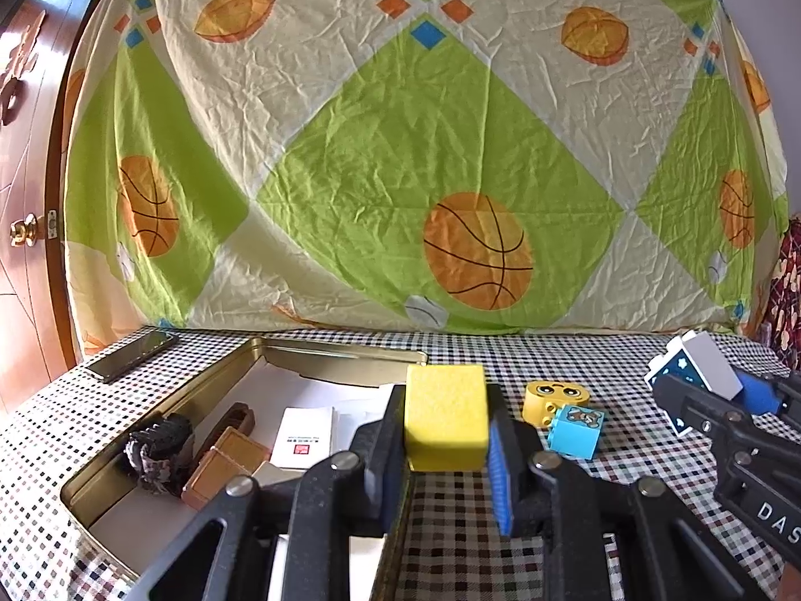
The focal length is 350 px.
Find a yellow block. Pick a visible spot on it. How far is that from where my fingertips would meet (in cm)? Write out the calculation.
Where the fingertips would meet: at (444, 396), depth ≈ 13.1 cm
Yellow block: at (447, 424), depth ≈ 9.6 cm
Ahead = object depth - fingertip depth = 9.6 - 13.1 = -3.5 cm
Right of the fingertips ≈ 0.1 cm
Down from the fingertips ≈ -0.1 cm
Straight-line distance = √(ahead² + right² + down²) = √((-3.5)² + 0.1² + (-0.1)²) = 3.5 cm
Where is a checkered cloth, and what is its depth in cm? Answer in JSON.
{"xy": [469, 586], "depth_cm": 14.3}
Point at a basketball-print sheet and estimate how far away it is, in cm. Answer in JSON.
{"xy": [396, 124], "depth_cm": 39.7}
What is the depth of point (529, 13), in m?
0.37
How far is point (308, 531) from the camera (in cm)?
5.2
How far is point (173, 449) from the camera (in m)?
0.16
